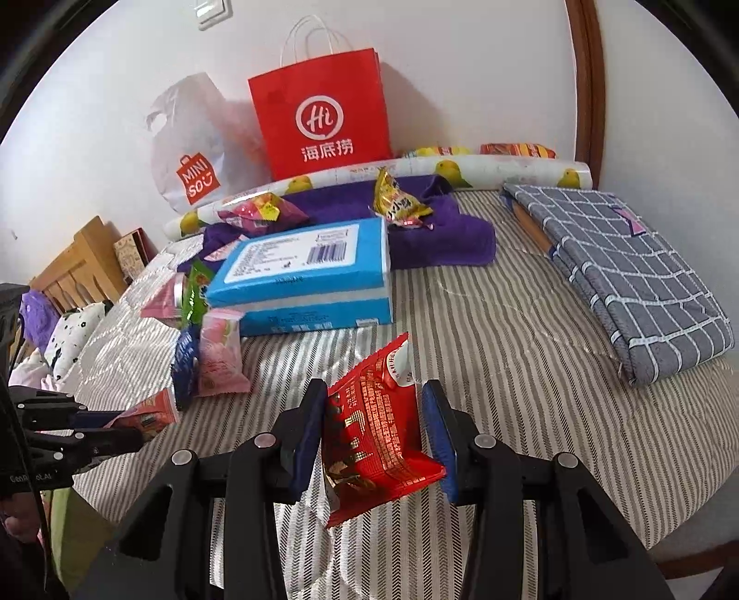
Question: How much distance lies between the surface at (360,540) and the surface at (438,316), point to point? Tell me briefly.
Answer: About 177 mm.

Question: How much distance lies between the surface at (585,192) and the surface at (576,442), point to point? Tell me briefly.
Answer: About 404 mm.

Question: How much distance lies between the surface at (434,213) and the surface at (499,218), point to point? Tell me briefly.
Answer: About 99 mm.

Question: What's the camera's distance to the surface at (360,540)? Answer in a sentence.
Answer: That's 119 mm.

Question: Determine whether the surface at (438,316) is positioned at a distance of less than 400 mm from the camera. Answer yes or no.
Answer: Yes

